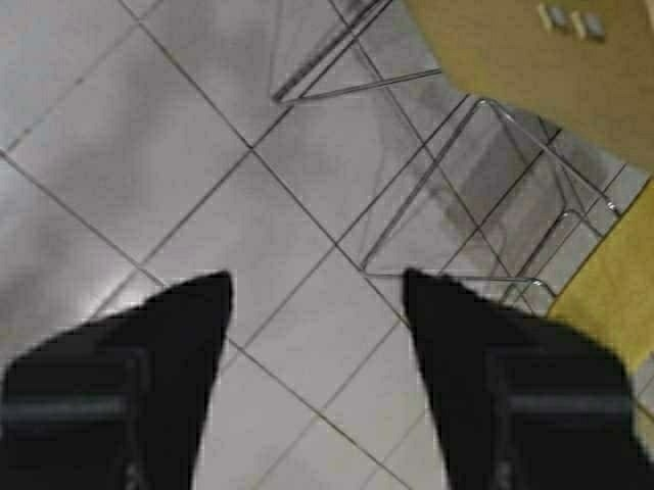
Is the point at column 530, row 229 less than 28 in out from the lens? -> no
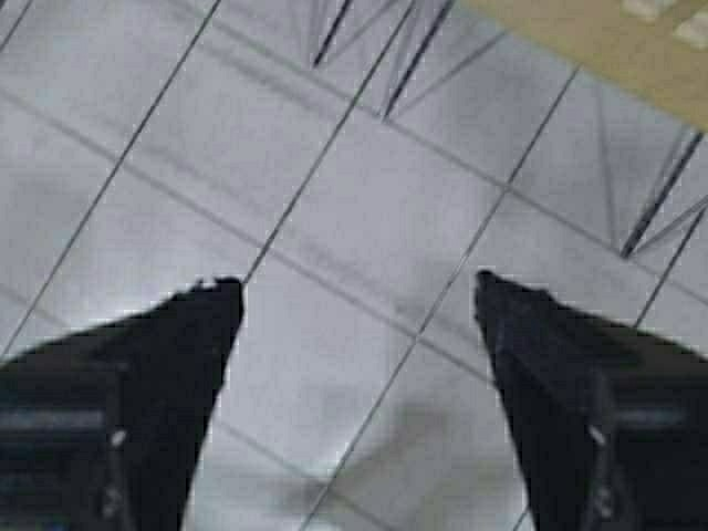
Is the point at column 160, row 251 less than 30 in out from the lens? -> no
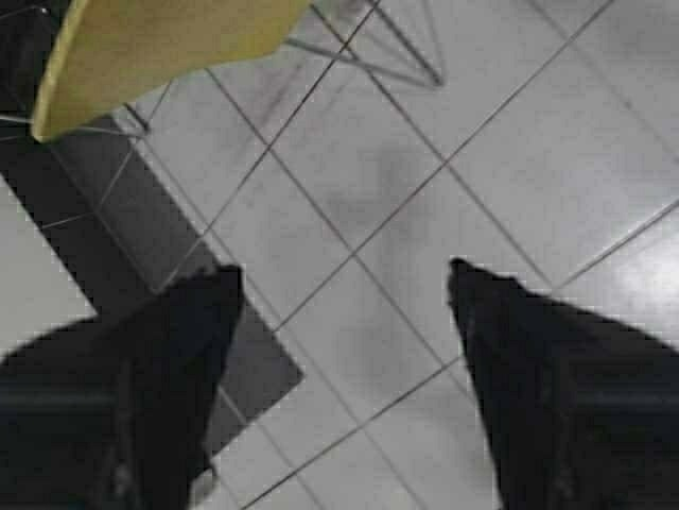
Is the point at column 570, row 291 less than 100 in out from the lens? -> yes
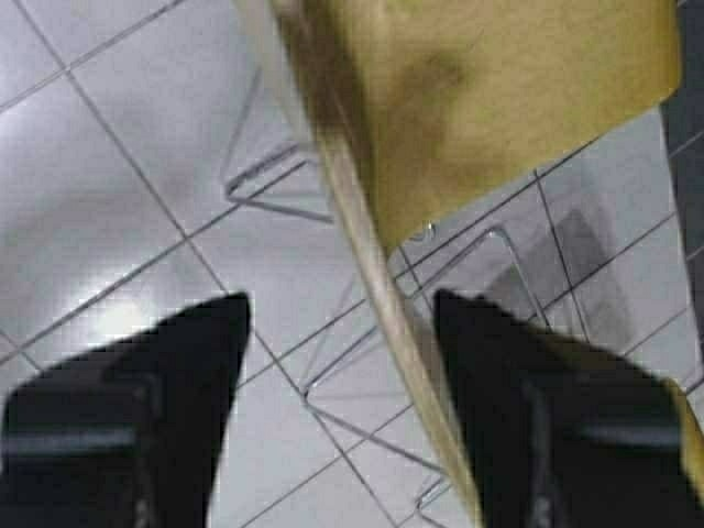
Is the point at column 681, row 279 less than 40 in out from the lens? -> no
